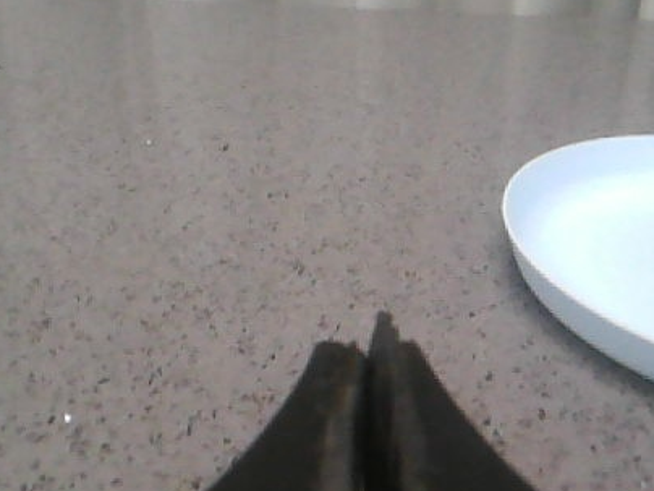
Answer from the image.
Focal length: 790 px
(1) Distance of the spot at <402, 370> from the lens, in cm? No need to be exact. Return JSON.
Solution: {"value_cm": 11}
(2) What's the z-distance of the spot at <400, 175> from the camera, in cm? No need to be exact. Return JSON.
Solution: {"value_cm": 37}
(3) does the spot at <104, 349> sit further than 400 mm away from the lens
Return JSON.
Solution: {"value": false}
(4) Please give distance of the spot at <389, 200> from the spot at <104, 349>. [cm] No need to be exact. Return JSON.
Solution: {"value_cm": 14}
